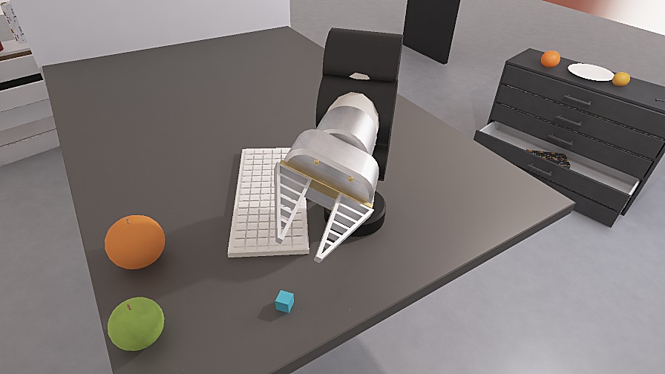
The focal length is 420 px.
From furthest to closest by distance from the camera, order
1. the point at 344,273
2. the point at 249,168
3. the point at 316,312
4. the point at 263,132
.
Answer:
the point at 263,132 → the point at 249,168 → the point at 344,273 → the point at 316,312

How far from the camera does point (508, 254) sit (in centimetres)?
166.3

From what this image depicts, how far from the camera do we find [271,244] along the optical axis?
67.5 cm

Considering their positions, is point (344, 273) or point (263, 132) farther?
point (263, 132)

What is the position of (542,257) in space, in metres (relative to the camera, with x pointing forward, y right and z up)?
(1.659, 0.838, -0.279)

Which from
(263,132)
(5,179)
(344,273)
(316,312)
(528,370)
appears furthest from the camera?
(5,179)

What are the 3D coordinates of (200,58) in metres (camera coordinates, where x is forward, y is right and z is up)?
(1.313, -0.415, 0.404)

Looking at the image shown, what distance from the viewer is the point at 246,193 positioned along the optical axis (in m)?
0.775

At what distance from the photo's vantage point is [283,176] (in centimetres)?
36.1

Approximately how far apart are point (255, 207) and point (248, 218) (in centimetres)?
2.9

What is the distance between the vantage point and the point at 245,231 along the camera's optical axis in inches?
27.46

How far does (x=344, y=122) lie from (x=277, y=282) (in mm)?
318

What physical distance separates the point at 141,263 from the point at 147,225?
58mm

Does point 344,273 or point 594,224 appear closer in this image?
point 344,273

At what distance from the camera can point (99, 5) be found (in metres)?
1.232

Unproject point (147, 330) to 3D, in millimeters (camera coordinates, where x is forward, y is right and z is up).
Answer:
(518, -230, -179)

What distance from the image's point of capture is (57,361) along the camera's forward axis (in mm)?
1265

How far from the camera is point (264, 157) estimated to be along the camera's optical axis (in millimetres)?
868

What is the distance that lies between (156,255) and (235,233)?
0.125m

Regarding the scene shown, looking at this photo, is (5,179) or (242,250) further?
(5,179)

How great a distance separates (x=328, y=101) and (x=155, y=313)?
1.136 ft

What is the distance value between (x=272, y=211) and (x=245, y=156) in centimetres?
18.9

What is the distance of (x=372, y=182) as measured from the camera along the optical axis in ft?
1.255
